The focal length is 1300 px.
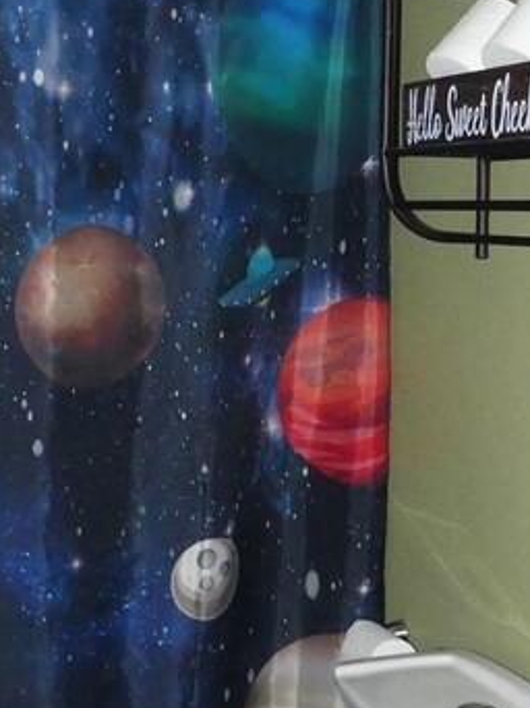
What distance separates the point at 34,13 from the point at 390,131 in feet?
1.86

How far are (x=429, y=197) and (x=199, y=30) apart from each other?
0.45m

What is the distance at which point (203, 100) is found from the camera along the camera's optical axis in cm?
203

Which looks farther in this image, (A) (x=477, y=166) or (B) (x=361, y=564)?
(B) (x=361, y=564)

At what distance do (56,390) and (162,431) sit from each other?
0.59 feet

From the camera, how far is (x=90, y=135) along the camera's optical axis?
1987 mm

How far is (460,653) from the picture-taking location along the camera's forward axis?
1827 millimetres

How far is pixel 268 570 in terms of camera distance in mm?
2171

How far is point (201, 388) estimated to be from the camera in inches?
81.8

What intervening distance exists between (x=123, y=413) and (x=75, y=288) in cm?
21

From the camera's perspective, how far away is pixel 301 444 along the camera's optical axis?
215 centimetres

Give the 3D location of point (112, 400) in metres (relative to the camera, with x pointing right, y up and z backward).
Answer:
(-0.24, -0.07, -2.04)

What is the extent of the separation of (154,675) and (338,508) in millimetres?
405

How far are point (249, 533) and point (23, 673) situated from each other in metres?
0.42

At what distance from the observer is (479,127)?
1.56 m

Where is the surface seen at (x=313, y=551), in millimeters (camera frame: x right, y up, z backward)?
(81, -329, -2188)

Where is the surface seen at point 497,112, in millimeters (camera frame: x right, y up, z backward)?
(273, 284, -1513)

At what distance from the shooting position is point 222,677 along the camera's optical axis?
2.17m

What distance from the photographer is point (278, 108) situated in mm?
2064
